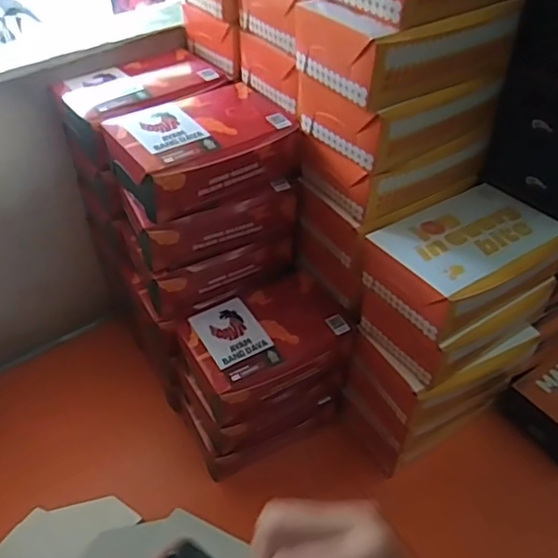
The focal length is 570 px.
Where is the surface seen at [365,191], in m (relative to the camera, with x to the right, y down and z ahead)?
(0.083, -0.084, 0.550)

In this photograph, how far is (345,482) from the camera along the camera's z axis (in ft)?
2.31

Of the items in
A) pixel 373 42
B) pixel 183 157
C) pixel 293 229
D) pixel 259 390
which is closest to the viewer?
pixel 373 42

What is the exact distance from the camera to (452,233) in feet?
1.82

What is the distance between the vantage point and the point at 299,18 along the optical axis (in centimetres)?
51.8

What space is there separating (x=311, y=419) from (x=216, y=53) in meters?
0.46

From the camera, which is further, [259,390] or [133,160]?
[259,390]

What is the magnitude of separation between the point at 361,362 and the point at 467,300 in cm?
18.1

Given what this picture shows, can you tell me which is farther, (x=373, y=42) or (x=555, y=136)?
(x=555, y=136)

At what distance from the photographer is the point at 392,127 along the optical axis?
50.4 centimetres

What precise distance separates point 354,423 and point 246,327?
0.21m

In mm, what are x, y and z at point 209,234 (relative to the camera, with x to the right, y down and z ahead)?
(-74, -47, 604)

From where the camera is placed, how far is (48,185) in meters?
0.74

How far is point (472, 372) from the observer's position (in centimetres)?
62.4

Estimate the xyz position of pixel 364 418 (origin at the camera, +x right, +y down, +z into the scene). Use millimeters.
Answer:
(106, 173, 712)

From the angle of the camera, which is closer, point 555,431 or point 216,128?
point 216,128

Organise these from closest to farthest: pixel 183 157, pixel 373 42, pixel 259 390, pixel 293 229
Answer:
pixel 373 42 → pixel 183 157 → pixel 259 390 → pixel 293 229

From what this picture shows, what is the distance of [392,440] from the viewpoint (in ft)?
2.20

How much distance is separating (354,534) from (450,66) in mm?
410

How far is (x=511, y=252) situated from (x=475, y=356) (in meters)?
0.12

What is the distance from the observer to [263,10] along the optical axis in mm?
568

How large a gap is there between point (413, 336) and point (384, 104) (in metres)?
0.23

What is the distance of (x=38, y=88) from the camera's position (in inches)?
26.24
